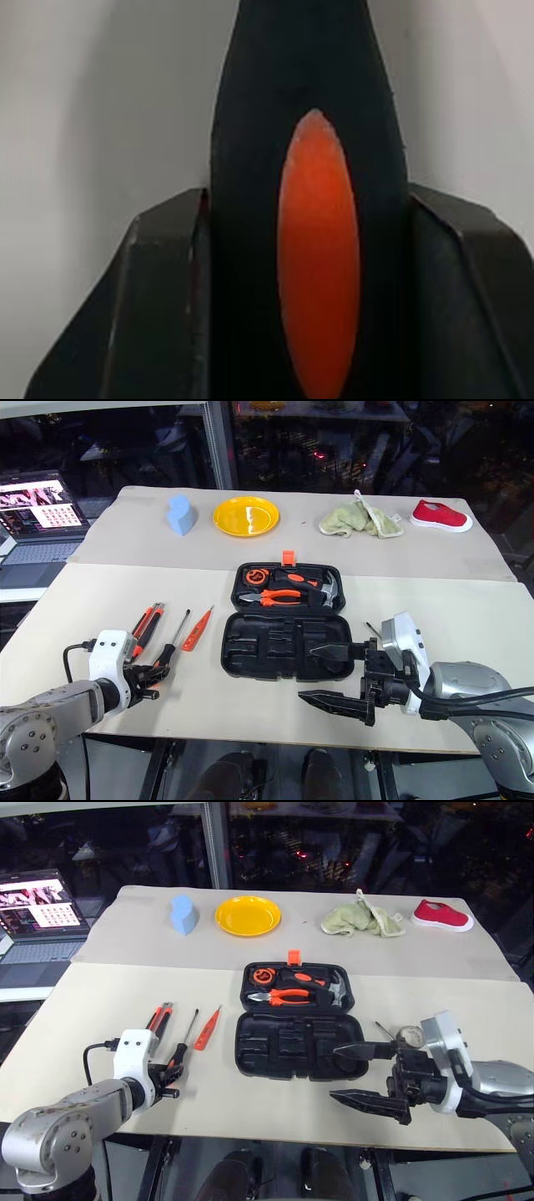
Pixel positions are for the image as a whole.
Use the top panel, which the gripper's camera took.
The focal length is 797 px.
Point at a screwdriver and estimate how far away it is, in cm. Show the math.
Location: (304, 195)
Opposite edges: (213, 120), (395, 118)
Size in the image = sqrt((395 - 213)^2 + (120 - 118)^2) = 182 px
Actual size ≈ 2.3 cm
Depth = focal length * actual size / size in the image = 797 * 2.3 / 182 = 10.1 cm
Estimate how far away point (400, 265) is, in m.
0.093
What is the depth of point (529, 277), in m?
0.075
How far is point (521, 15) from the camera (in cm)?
11.3
